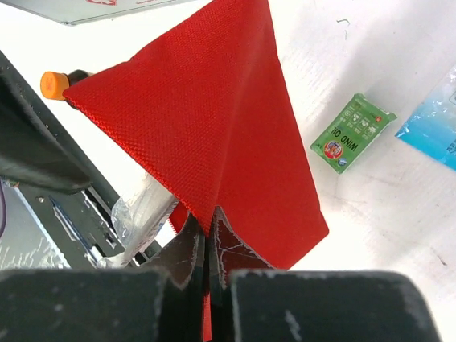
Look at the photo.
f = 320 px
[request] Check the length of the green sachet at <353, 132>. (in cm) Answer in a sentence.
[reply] The estimate for the length of the green sachet at <353, 132> is 5.5 cm.
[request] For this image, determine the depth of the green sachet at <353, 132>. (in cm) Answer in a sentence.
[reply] The distance from the camera to the green sachet at <353, 132> is 24.7 cm.
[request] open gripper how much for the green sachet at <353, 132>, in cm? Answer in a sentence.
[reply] A gripper closing on the green sachet at <353, 132> needs an opening of about 3.3 cm.
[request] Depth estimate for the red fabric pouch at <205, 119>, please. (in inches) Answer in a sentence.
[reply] In camera coordinates, the red fabric pouch at <205, 119> has a depth of 5.0 in.
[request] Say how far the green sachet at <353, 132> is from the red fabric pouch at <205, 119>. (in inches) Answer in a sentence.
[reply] The distance from the green sachet at <353, 132> to the red fabric pouch at <205, 119> is 6.5 in.
